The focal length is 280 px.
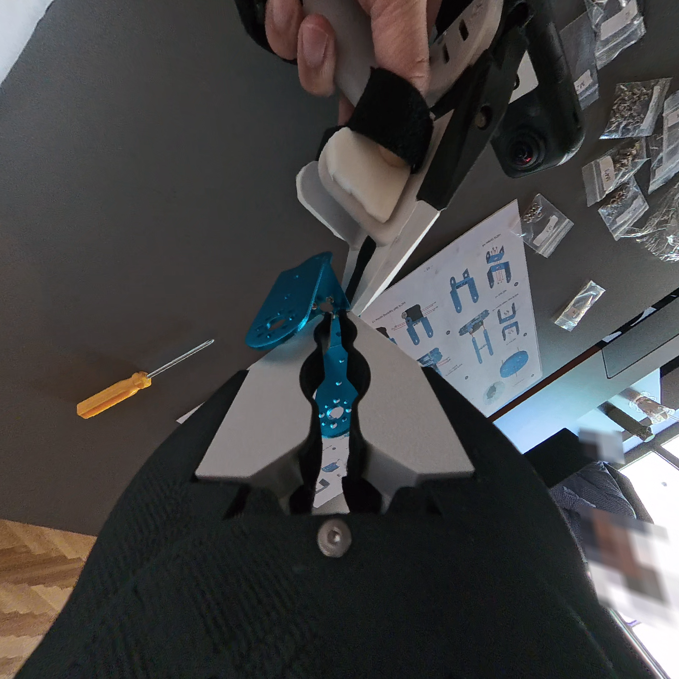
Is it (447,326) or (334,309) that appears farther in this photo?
(447,326)

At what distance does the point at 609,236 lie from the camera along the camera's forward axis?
324 mm

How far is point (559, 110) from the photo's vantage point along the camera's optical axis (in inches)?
6.30

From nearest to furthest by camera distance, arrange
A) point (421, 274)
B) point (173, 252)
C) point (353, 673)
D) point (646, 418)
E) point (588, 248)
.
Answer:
point (353, 673), point (173, 252), point (421, 274), point (588, 248), point (646, 418)

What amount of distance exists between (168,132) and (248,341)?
0.18 meters

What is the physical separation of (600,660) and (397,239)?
13.4cm

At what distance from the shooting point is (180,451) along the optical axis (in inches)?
2.73

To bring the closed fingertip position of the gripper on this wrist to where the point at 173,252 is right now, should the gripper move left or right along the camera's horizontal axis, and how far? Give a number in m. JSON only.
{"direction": "left", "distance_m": 0.130}

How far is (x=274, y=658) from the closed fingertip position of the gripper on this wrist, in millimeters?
128

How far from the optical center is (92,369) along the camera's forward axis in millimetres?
259

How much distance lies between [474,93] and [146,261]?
23.8 cm

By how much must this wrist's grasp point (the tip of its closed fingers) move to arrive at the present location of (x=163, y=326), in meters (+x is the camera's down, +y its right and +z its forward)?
(0.002, -0.156, 0.102)

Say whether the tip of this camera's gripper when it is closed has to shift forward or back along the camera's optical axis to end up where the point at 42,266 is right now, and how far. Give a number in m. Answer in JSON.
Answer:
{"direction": "forward", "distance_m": 0.057}

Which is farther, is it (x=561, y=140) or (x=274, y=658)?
(x=561, y=140)

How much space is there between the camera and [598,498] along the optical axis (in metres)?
1.50

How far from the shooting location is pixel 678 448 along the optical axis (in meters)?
2.45

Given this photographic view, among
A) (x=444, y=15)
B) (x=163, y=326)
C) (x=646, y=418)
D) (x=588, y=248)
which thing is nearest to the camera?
(x=444, y=15)

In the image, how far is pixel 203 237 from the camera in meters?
0.23

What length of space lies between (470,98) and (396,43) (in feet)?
0.13

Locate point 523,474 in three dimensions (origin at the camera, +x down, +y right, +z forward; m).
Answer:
(0.030, 0.041, 0.064)

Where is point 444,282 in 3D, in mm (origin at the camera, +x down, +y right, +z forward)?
(-60, 109, 297)

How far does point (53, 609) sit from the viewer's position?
84.14 inches

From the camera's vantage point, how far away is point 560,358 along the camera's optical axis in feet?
1.38

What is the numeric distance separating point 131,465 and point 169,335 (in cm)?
18.3

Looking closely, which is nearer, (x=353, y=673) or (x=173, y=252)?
(x=353, y=673)

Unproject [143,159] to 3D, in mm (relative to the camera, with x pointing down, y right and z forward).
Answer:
(-122, -133, 193)

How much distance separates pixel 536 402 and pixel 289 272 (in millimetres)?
497
